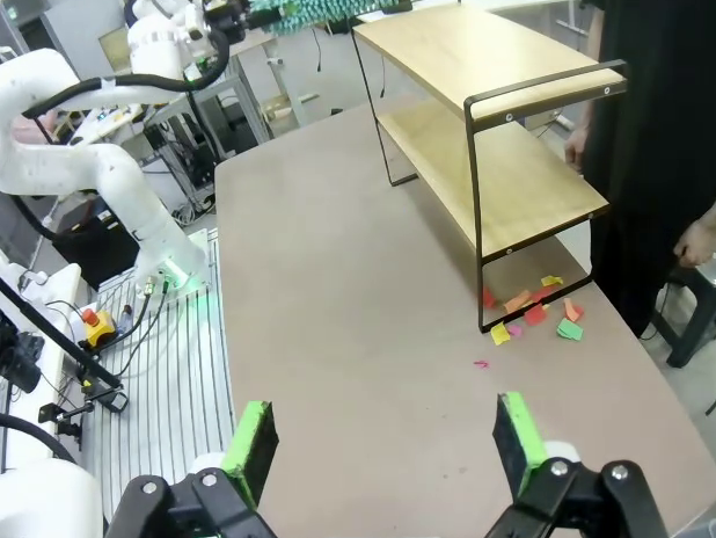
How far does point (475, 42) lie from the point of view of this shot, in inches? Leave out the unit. 17.8
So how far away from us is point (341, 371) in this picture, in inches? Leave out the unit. 24.7
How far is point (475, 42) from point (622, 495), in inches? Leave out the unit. 20.0
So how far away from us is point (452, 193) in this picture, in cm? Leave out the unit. 55.0
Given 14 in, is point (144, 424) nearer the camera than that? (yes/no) no
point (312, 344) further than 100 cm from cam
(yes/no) no
